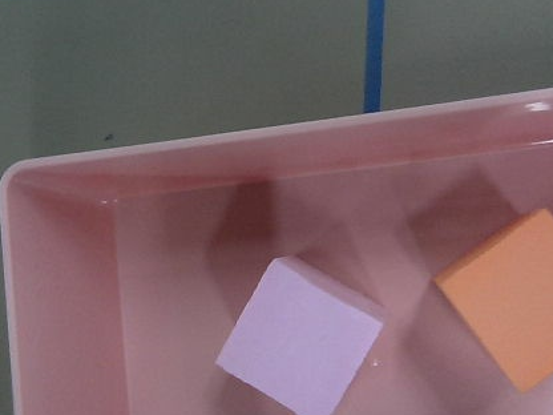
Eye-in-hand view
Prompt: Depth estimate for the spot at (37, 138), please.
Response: ~0.401 meters

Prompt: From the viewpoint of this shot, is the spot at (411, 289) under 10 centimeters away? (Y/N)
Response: N

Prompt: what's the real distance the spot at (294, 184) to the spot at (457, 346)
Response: ~0.132 meters

